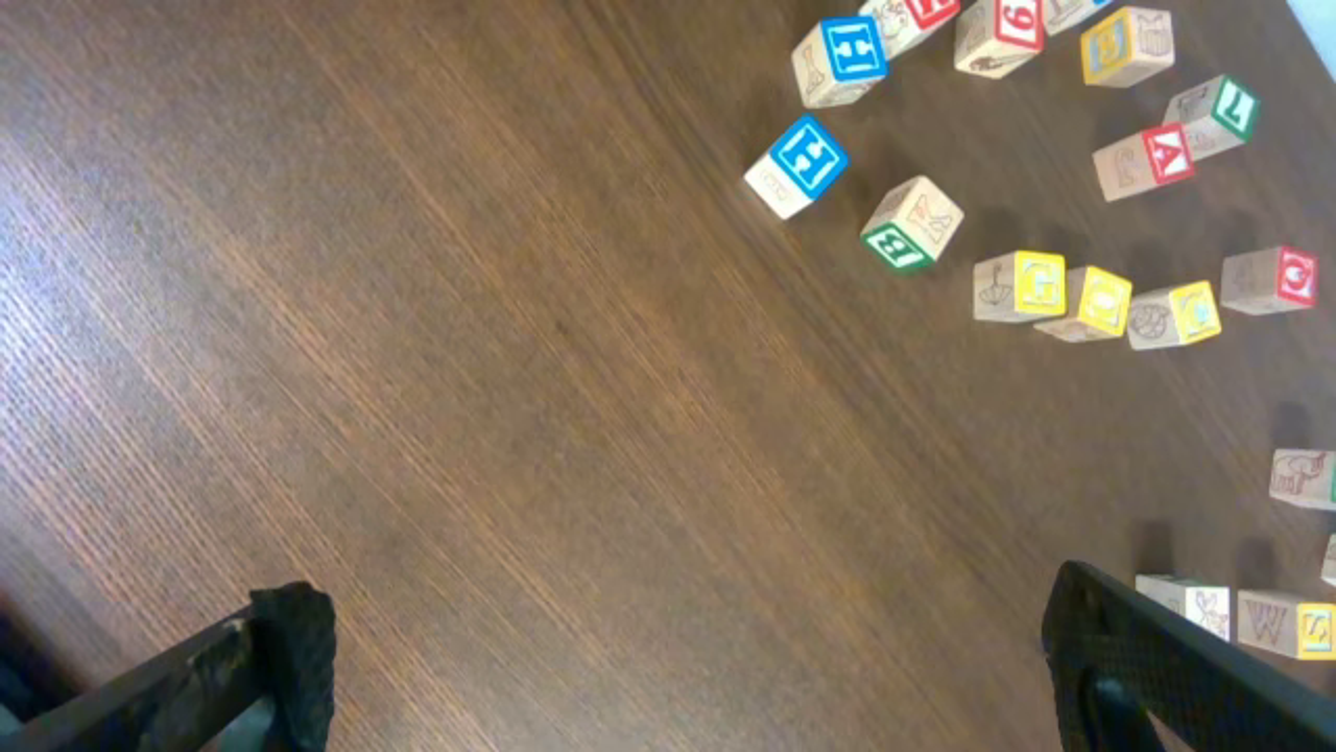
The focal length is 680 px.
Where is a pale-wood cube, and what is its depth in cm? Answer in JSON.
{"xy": [994, 42], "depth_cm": 34.3}
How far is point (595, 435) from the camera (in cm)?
30.3
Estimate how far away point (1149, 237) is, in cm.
39.8
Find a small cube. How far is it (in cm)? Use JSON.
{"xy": [1130, 40], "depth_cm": 36.5}
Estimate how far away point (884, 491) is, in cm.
33.9
